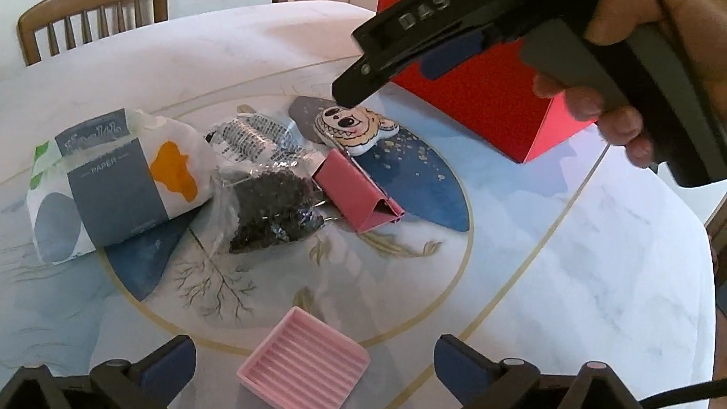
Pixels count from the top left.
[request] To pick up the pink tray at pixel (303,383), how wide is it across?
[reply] 1.7 inches
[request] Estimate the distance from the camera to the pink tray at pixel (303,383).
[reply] 6.1 inches
